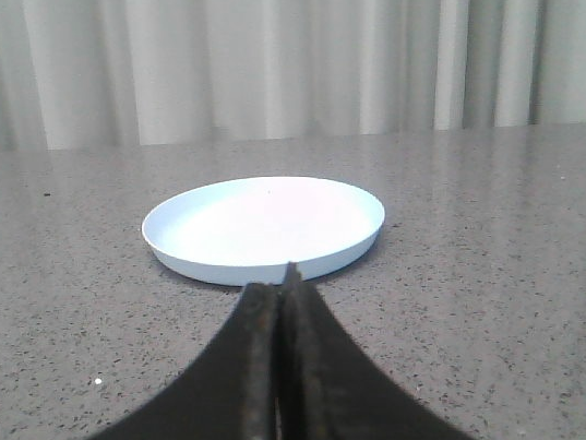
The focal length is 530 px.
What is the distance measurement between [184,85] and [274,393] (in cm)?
68.7

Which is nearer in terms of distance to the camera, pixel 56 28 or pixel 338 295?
pixel 338 295

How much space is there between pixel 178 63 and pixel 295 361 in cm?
67.4

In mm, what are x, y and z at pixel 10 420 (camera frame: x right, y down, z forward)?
(-126, 89, 241)

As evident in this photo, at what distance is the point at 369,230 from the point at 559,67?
0.52m

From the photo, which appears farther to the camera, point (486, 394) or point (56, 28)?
point (56, 28)

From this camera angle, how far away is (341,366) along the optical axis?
83 mm

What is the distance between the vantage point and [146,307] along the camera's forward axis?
32.9cm

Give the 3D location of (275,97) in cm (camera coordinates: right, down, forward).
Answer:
(-2.4, -16.7, 72.4)

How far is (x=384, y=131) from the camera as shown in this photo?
74.6 centimetres

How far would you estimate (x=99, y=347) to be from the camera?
0.29 metres

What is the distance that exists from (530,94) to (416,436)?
79.5 centimetres

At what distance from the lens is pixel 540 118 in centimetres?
78.1

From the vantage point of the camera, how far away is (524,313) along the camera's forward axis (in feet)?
1.00

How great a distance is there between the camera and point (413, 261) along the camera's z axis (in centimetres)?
37.2

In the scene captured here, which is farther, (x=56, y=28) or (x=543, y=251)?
(x=56, y=28)

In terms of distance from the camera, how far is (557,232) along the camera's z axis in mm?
404
